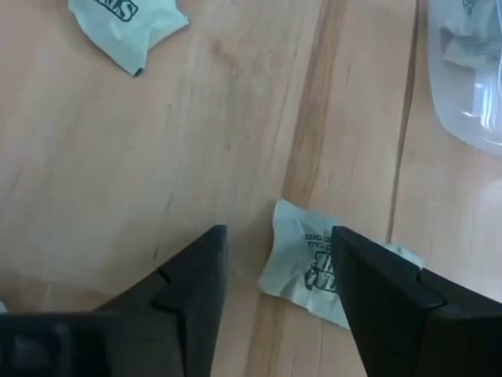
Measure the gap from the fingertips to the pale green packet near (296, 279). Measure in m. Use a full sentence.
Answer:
The straight-line distance between the gripper tips and the pale green packet near (296, 279) is 0.013 m.
